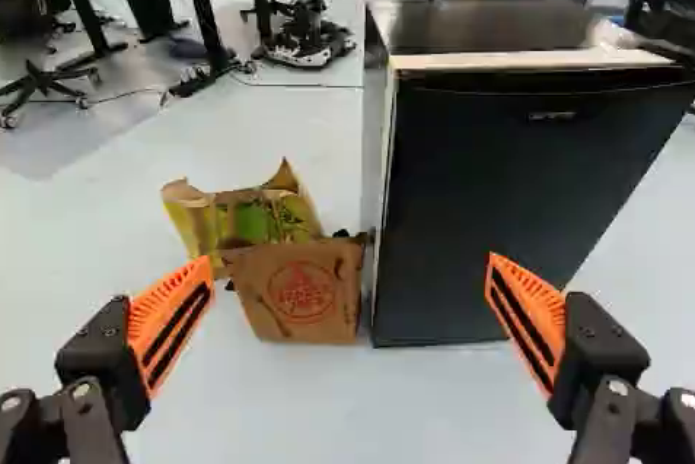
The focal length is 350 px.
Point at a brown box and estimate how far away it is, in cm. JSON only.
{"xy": [300, 291], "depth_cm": 90.5}
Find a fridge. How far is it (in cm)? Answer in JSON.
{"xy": [522, 203], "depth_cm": 62.5}
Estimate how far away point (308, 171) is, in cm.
159.8
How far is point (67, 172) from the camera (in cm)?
160.5
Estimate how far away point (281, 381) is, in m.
0.918
